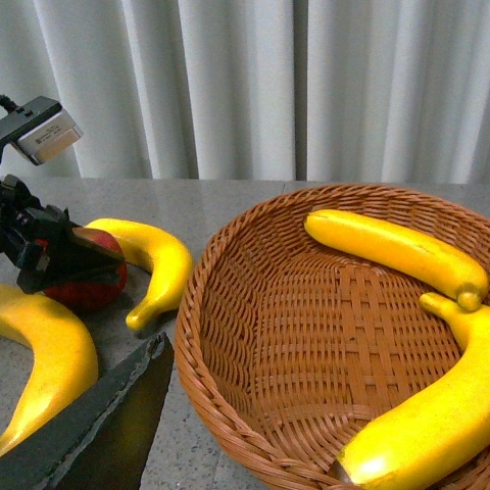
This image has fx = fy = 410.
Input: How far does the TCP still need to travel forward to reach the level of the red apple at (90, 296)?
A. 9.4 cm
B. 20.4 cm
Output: B
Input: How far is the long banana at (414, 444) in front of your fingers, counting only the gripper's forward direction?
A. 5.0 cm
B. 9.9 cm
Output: A
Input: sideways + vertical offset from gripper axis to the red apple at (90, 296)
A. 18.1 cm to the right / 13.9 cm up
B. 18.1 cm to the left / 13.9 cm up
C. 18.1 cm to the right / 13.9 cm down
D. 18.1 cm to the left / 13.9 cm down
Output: D
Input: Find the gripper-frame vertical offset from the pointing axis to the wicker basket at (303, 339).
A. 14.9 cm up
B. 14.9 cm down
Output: B
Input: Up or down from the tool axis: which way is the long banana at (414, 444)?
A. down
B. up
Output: A
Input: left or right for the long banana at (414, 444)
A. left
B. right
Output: B
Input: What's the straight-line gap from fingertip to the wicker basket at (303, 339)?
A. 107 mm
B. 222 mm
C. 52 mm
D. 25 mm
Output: B
